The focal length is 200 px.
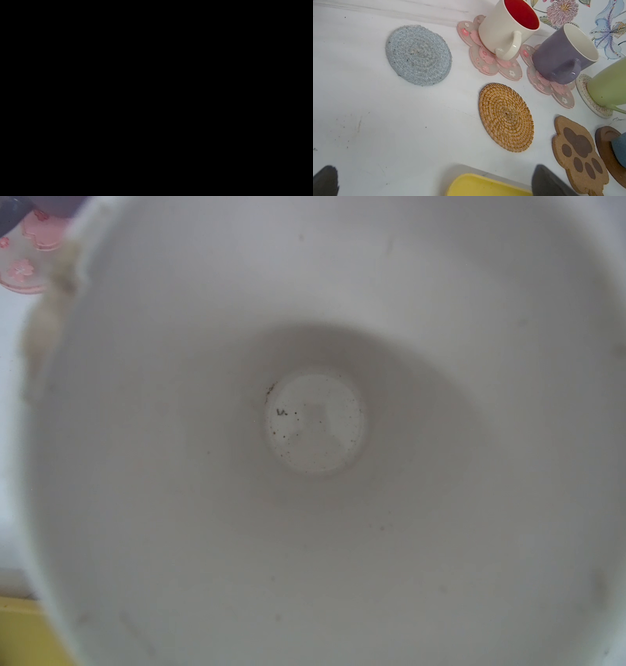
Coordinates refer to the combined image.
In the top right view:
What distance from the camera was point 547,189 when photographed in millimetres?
97

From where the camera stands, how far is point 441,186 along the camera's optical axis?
24.9 centimetres

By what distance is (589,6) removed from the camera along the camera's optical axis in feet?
2.014

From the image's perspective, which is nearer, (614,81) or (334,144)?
(334,144)

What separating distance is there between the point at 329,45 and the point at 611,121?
1.947ft

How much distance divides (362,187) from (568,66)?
0.382 metres

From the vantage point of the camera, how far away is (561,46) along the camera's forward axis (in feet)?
1.343

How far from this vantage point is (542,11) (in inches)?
24.42

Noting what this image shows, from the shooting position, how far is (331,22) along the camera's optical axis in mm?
241

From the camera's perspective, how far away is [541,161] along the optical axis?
356 mm

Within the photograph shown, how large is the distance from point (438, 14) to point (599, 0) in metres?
0.489

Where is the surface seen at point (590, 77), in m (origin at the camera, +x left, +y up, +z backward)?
(-0.296, 0.055, -0.566)

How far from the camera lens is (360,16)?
0.885ft

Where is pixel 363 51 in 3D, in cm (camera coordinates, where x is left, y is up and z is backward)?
(14.8, 6.0, -25.2)

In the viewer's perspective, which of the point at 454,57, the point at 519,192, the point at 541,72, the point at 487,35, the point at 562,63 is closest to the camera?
the point at 519,192

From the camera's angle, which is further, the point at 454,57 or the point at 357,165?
the point at 454,57

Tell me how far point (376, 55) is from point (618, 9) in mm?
678
